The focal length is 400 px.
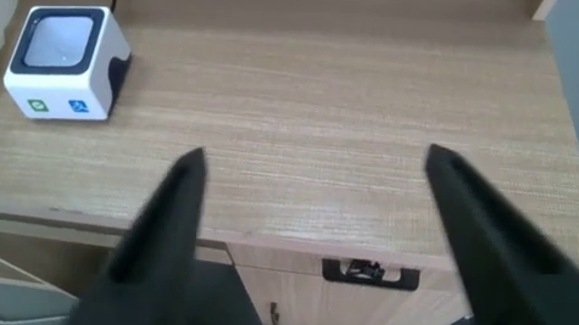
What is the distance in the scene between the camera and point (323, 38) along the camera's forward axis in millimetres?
509

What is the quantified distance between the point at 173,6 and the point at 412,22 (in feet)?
1.060

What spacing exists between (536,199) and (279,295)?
1.260 ft

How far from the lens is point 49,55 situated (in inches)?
16.13

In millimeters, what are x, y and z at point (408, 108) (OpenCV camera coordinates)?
(132, -59, 444)

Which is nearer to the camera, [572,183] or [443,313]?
[572,183]

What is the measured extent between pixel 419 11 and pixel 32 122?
498 millimetres

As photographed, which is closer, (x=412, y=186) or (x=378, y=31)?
(x=412, y=186)

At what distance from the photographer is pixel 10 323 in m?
1.019

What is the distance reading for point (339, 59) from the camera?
0.487m

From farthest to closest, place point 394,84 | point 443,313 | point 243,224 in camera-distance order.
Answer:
point 443,313 > point 394,84 > point 243,224

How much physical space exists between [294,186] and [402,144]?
125 mm

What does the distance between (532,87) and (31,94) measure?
0.549 metres

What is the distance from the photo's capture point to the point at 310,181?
1.293 feet

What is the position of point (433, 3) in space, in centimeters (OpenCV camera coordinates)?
(19.7, -21.8, 55.5)

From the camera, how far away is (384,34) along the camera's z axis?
1.680ft

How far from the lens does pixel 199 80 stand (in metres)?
0.469

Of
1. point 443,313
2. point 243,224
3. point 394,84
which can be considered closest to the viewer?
point 243,224

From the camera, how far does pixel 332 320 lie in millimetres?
733

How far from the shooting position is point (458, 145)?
41.9 cm

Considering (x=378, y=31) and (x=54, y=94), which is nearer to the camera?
(x=54, y=94)

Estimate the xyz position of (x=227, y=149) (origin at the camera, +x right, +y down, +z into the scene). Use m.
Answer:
(-0.065, -0.013, 0.415)

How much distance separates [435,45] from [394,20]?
6.7 centimetres
